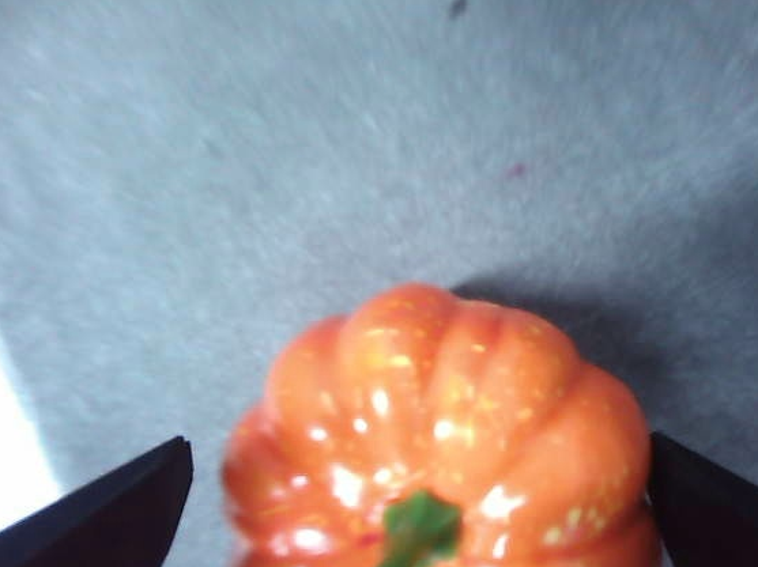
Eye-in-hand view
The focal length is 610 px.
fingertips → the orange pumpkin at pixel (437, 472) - 1.1 inches
